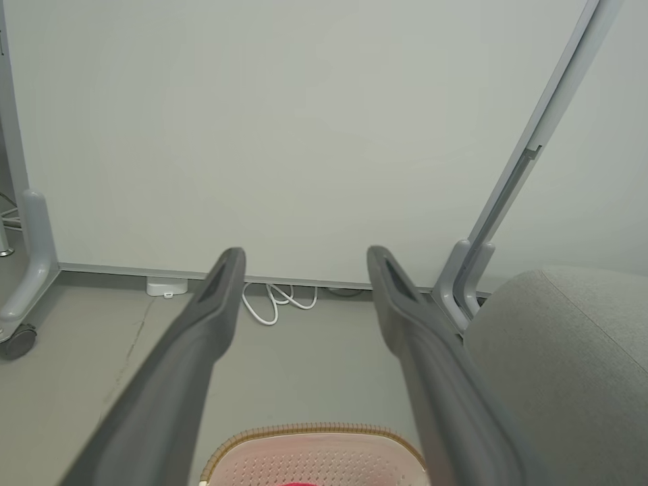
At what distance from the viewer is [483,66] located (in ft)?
1.992

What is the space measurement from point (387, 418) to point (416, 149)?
53.5cm

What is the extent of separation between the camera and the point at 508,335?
0.576 meters

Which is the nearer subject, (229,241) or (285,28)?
(285,28)

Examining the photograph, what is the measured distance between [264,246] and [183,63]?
0.388m

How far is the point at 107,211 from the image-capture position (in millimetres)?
632

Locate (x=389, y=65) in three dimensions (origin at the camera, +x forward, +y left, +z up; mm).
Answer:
(578, -118, 318)

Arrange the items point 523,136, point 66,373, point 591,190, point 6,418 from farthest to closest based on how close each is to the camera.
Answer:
1. point 591,190
2. point 523,136
3. point 66,373
4. point 6,418

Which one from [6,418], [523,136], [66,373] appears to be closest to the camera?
[6,418]

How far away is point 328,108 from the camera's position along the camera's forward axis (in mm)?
601

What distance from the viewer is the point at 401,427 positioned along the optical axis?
0.628 metres

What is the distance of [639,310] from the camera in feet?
1.564

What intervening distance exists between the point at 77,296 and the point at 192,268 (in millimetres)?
254

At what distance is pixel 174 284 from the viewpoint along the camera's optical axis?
0.768 m

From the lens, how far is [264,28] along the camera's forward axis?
51.4 cm

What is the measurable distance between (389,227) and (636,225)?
0.728 meters

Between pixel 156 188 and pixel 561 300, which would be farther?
pixel 156 188

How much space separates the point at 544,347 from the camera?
506 mm

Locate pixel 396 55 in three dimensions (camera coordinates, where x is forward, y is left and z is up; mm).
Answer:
(571, -129, 333)

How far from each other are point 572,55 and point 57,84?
940mm

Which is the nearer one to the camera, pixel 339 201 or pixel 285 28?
pixel 285 28

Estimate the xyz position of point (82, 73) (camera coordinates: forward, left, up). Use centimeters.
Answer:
(50.0, 38.7, 27.2)

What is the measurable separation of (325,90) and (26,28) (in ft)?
1.548
